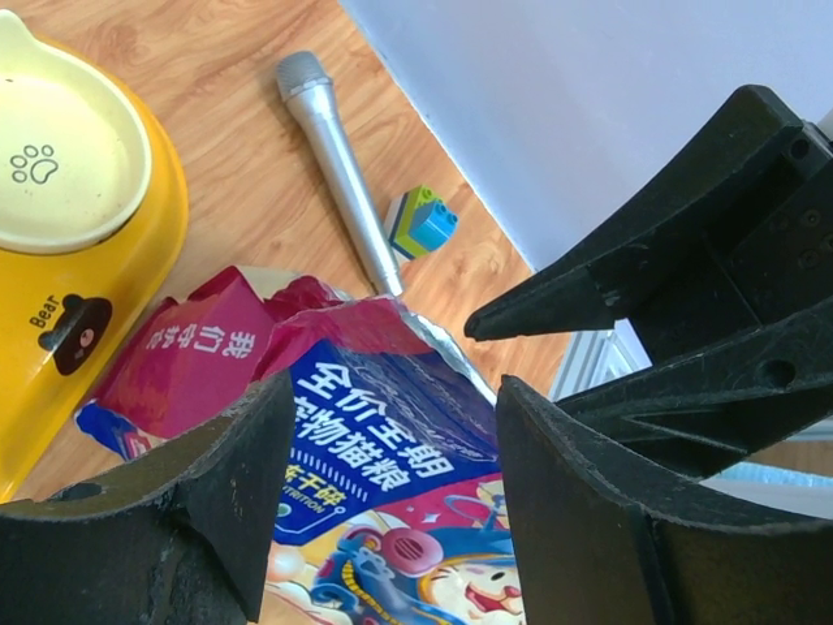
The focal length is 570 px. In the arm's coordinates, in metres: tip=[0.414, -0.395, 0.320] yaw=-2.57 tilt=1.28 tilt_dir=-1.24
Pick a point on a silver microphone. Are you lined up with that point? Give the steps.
Silver microphone: at (302, 77)
Where the gripper would land if it went straight down: (111, 445)
Offset right in the image ≈ 0.092 m
Offset up in the image ≈ 0.314 m
Image right, in the arm's axes = (cos(yaw), sin(yaw)) = (cos(-2.57), sin(-2.57)) = (-0.841, -0.541)
Image up, in the arm's axes = (-sin(yaw), cos(yaw)) = (0.541, -0.841)
Move = offset right × image right + offset up × image up = 0.092 × (-0.841, -0.541) + 0.314 × (0.541, -0.841) = (0.093, -0.314) m
Target = tip + move = (0.414, -0.395) + (0.093, -0.314) = (0.507, -0.709) m
Distance to move = √(0.093² + (-0.314)²) = 0.327 m
Lined up (within 0.02 m)? 0.327 ≥ 0.02, so no
